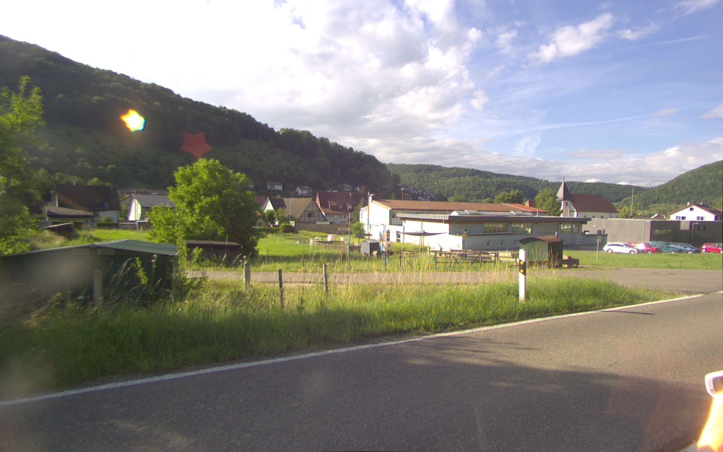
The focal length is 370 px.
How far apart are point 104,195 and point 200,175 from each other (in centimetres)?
5758

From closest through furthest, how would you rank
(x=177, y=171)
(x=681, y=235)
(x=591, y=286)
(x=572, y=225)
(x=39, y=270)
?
(x=39, y=270) → (x=591, y=286) → (x=177, y=171) → (x=572, y=225) → (x=681, y=235)

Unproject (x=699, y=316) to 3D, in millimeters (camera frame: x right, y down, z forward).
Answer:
(5902, 1489, 6529)

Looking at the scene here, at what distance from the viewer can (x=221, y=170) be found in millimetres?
34249

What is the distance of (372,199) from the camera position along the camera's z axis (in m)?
76.1

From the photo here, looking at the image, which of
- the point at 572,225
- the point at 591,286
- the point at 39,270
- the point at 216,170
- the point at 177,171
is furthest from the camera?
the point at 572,225

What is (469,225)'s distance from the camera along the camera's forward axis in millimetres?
56668

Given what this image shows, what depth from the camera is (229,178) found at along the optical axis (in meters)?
35.0

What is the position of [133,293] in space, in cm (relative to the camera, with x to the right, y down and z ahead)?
(-409, 110, 657)

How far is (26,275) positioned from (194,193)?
1131 inches

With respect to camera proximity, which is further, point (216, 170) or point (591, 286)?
point (216, 170)

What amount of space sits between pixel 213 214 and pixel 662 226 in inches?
3425

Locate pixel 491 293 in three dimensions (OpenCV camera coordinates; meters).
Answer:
(2.44, 1.20, 7.12)

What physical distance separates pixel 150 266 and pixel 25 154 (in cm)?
244

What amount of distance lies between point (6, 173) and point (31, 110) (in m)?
1.05

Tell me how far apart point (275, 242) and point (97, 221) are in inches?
1546

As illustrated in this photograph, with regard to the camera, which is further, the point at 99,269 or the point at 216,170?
the point at 216,170

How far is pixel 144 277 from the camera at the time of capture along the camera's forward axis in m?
6.60

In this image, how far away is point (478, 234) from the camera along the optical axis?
5419 centimetres

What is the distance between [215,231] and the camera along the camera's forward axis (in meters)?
31.7

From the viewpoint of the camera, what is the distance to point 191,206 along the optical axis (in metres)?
32.9

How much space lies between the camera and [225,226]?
31066 mm

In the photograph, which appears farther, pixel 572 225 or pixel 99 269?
pixel 572 225
